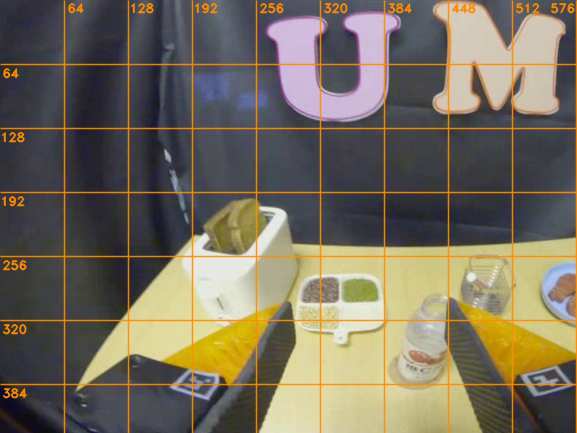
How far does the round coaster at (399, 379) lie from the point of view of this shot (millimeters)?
362

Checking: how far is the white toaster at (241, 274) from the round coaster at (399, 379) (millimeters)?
284

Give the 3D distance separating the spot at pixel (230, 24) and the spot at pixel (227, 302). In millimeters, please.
692

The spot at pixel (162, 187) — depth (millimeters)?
832

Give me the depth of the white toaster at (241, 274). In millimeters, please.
418

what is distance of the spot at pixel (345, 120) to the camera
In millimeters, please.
655

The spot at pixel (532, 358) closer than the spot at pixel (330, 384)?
yes

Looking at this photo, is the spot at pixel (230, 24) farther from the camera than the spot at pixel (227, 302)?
yes

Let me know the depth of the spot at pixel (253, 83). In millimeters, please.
667

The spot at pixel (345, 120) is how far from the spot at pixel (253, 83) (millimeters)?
247

